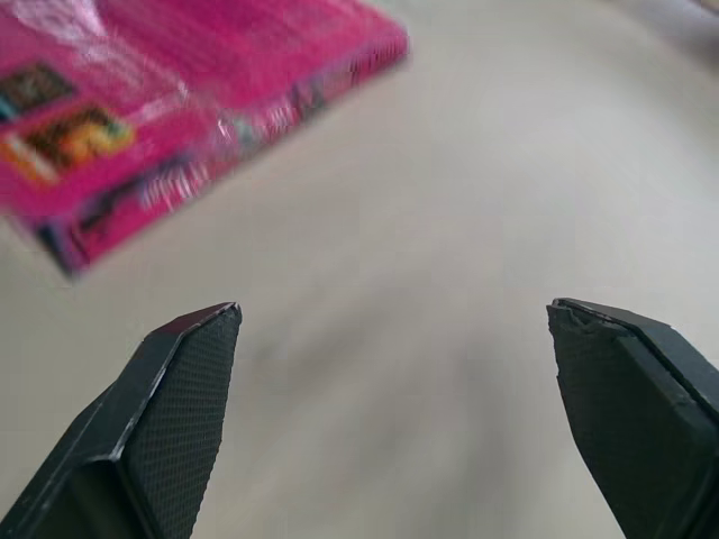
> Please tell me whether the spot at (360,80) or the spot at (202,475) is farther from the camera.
spot at (360,80)
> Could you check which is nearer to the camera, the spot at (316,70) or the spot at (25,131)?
spot at (25,131)
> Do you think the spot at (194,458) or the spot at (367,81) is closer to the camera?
spot at (194,458)
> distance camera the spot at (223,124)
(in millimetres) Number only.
165
